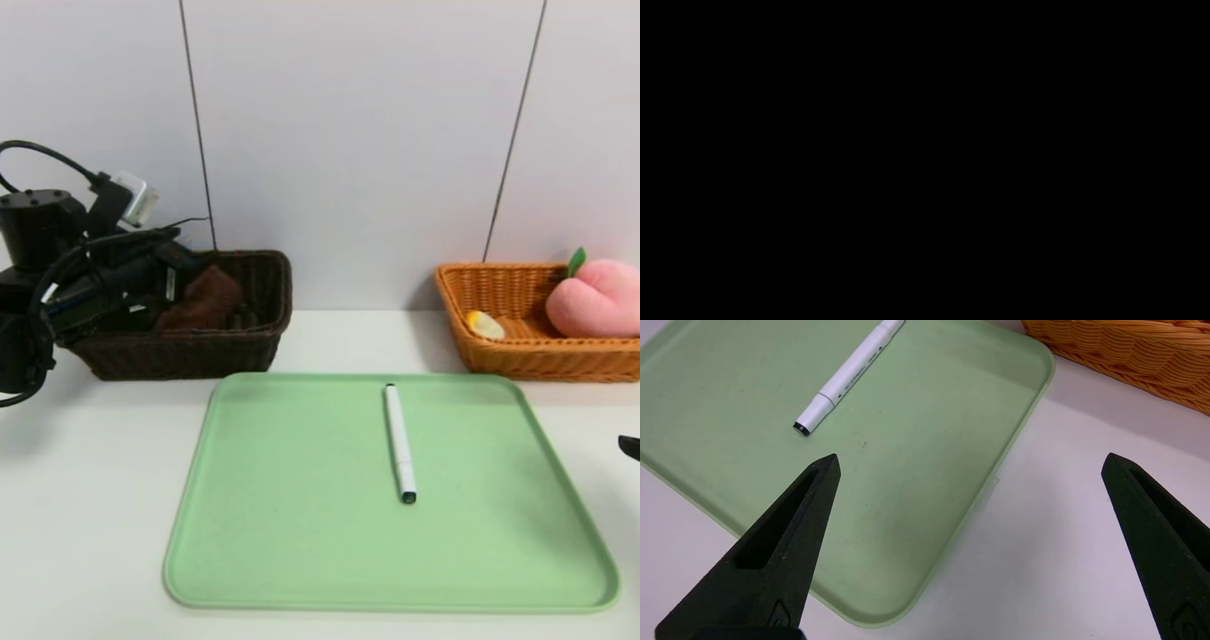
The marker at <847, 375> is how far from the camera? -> around 0.302 m
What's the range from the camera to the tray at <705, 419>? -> around 0.324 m
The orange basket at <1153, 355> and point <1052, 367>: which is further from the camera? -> point <1052, 367>
